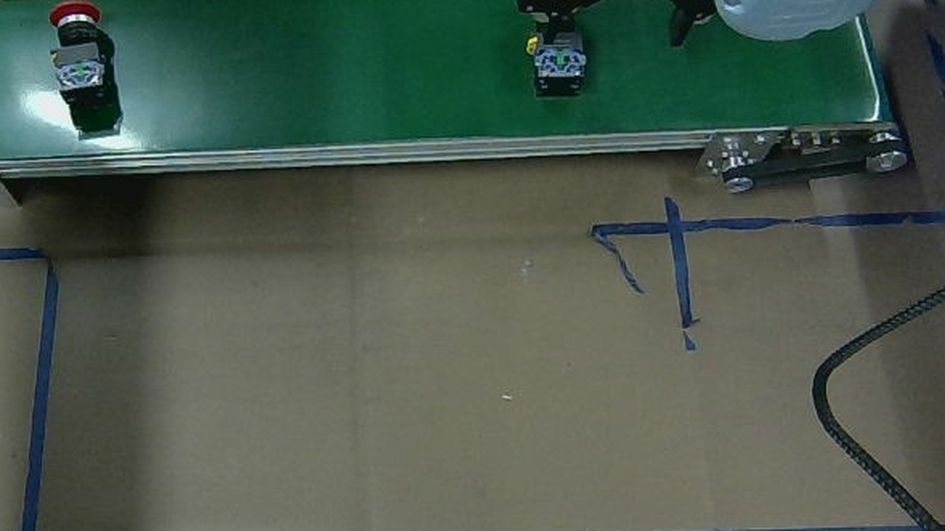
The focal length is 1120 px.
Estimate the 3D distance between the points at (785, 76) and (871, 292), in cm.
17.6
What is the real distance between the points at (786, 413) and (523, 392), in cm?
18.8
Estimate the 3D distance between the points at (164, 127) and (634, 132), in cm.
35.5
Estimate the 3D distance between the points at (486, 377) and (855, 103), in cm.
34.1
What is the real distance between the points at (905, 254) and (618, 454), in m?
0.28
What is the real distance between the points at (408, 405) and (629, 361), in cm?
16.7
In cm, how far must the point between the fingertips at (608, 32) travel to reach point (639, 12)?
7.5
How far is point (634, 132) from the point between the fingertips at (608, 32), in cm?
7.8
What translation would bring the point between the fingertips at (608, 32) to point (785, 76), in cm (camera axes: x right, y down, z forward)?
13.9, 2.7, 2.8
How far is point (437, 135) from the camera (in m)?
0.84
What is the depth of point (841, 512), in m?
0.78
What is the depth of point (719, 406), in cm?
81.3
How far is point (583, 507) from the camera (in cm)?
79.1
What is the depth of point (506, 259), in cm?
87.2
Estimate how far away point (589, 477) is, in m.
0.80
